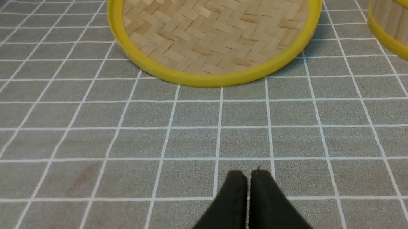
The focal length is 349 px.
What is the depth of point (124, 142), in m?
0.311
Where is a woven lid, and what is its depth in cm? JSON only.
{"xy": [214, 20], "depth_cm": 44.0}
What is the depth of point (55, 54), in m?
0.417
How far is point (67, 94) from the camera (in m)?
0.361
